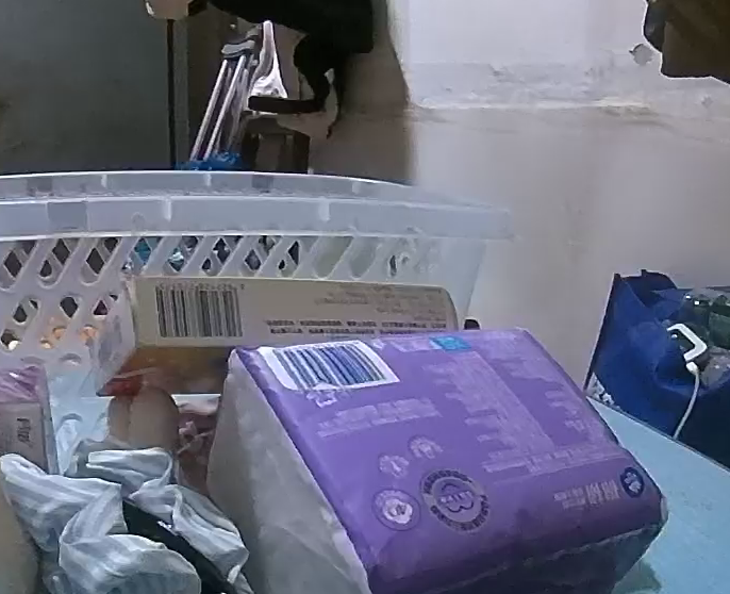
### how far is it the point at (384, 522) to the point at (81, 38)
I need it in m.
2.800 m

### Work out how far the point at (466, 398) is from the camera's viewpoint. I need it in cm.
24.2 cm

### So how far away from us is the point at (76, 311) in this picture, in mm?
300 mm

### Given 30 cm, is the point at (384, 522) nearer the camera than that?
yes

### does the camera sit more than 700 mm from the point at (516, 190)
yes

